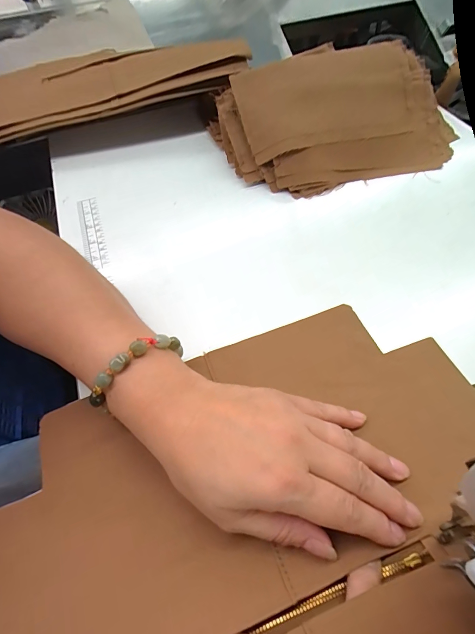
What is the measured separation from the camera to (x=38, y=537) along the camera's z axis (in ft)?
0.668

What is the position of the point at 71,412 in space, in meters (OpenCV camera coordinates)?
(-0.128, 0.074, 0.248)

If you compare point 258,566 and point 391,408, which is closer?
point 258,566

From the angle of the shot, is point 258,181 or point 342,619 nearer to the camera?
point 342,619

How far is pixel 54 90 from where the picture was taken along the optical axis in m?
0.416

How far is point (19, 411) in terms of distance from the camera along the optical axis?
0.756 metres

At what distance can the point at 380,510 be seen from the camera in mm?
186

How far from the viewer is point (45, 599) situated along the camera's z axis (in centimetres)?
18.2

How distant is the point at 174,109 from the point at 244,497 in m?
0.527

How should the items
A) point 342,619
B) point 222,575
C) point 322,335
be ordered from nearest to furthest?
point 342,619 < point 222,575 < point 322,335

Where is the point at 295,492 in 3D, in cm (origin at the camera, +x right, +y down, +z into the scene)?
(3.0, 9.1, 16.7)

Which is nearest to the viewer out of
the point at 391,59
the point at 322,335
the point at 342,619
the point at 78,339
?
the point at 342,619

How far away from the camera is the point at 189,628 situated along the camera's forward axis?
0.168 meters

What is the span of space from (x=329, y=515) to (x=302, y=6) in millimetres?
1059

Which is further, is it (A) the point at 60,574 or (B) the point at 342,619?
(A) the point at 60,574

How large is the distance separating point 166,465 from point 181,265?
290mm

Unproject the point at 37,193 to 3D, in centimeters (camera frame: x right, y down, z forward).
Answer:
(-41.7, -25.7, 67.0)

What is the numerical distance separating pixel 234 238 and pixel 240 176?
0.073 metres

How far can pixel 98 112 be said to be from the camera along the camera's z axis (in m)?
0.408

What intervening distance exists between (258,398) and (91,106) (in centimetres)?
41.6

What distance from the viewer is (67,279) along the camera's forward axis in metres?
0.231

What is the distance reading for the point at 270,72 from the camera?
1.192 ft

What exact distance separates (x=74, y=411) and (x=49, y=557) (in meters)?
0.091
